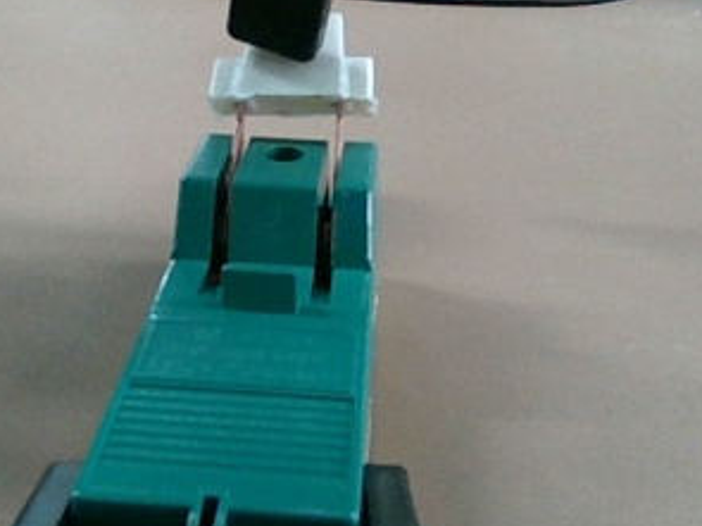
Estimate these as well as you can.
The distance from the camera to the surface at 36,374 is 0.204 m.
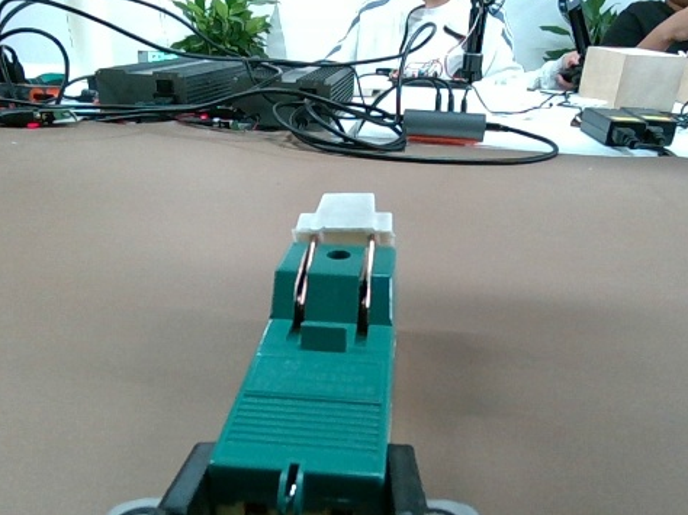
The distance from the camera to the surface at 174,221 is 0.368 m.
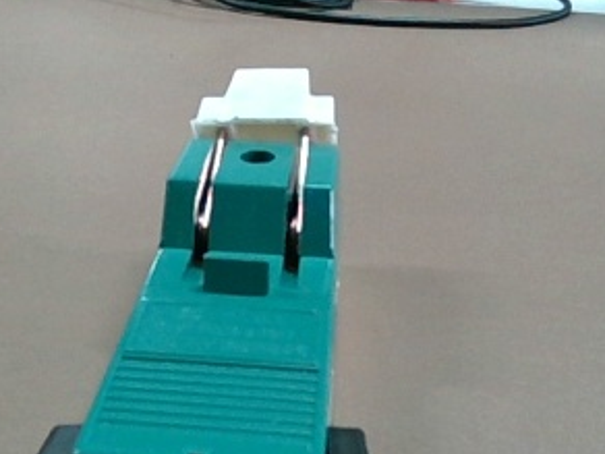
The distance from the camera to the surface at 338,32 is 0.508 m.
